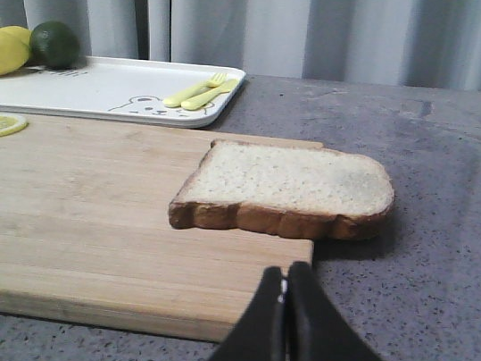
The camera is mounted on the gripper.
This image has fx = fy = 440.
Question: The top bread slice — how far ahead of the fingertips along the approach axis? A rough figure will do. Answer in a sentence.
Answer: Looking down the gripper's axis, the fingertips are behind the top bread slice by 17 cm.

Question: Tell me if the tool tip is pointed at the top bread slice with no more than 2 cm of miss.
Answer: no

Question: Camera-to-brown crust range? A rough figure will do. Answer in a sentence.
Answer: The range from the camera to the brown crust is 26 cm.

